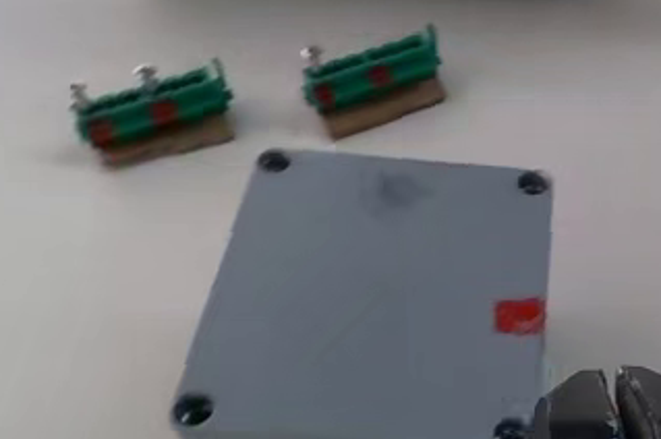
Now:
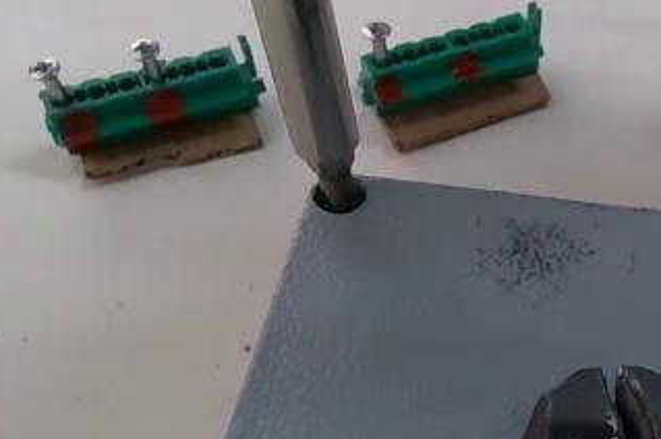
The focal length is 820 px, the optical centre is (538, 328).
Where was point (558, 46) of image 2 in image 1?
[455, 57]
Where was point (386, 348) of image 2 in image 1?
[297, 250]
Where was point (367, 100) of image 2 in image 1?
[309, 102]
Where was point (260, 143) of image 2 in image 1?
[232, 137]
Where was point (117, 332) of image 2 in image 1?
[133, 270]
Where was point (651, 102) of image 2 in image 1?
[523, 95]
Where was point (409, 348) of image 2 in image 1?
[311, 250]
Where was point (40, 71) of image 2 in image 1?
[72, 89]
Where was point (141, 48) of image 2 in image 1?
[143, 71]
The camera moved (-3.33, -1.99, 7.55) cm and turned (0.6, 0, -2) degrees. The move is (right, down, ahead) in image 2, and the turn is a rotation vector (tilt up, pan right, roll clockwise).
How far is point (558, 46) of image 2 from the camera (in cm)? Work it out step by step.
Match in image 1: (455, 57)
Lens distortion: small
Corrected for the turn = (455, 57) rotated by (-0.6, 0, 2) degrees = (465, 64)
Disparity in x = 465 - 558 = -93 px
Pixels from centre = 465 - 538 = -73 px
Depth = (focal length × move right - pixels from centre × move ahead) / disparity = (820 × (-3.33) - (-73) × 7.55) / (-93) = (-2730.6 - (-551.15)) / (-93) = -2179.45 / (-93) = 23.4 cm
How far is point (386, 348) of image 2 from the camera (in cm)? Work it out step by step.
Match in image 1: (297, 250)
Lens distortion: small
Corrected for the turn = (297, 250) rotated by (-0.6, 0, 2) degrees = (300, 250)
Disparity in y = 250 - 348 = -98 px
Pixels from centre = 250 - 328 = -78 px
Depth = (focal length × move down - pixels from centre × move ahead) / disparity = (820 × (-1.99) - (-78) × 7.55) / (-98) = (-1631.8 - (-588.9)) / (-98) = -1042.9 / (-98) = 10.6 cm
